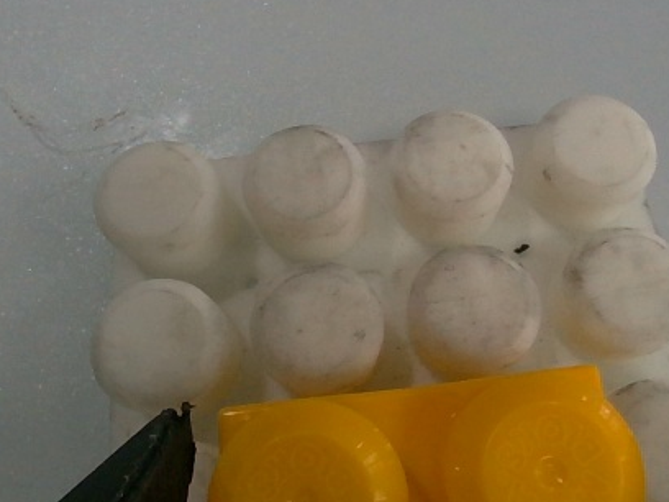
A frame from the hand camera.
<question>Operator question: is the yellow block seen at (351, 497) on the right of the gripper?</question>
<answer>no</answer>
